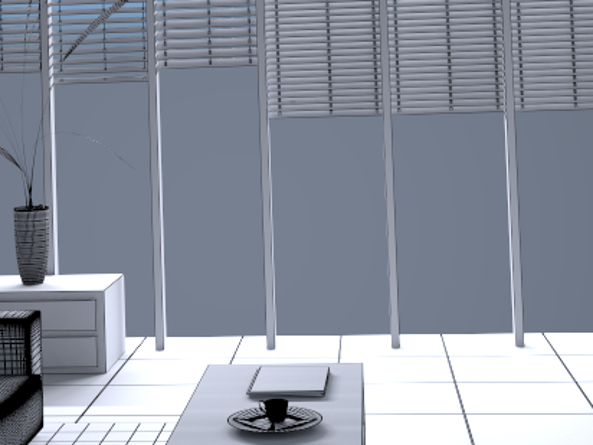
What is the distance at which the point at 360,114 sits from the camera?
756cm

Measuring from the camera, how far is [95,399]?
6.55 meters

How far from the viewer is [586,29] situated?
7448 millimetres

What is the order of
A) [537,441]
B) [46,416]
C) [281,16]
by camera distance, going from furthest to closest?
1. [281,16]
2. [46,416]
3. [537,441]

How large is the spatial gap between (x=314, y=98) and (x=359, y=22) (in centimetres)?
53

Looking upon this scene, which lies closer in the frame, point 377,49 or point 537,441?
point 537,441

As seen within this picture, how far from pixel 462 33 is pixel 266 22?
116cm

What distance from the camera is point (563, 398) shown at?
21.0 ft

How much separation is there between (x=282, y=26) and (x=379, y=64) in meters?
0.62

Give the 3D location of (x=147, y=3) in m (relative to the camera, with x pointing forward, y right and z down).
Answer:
(7.43, -0.89, -1.29)

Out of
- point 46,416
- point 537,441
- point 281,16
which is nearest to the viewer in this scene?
point 537,441

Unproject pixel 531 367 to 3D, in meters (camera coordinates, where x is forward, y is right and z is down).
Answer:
(7.03, 1.25, 0.75)

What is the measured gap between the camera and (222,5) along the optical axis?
7.53 metres

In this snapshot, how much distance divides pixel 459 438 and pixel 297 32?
2.80 meters

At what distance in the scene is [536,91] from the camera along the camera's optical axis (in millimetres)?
7510

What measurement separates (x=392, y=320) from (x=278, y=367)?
236cm

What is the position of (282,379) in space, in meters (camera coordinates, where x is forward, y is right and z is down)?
(5.11, -0.06, 0.60)

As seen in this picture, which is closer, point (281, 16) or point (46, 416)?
point (46, 416)

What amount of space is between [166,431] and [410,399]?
1245 millimetres

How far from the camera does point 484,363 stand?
7148 mm

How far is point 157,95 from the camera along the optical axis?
296 inches

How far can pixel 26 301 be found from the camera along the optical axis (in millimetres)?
7067
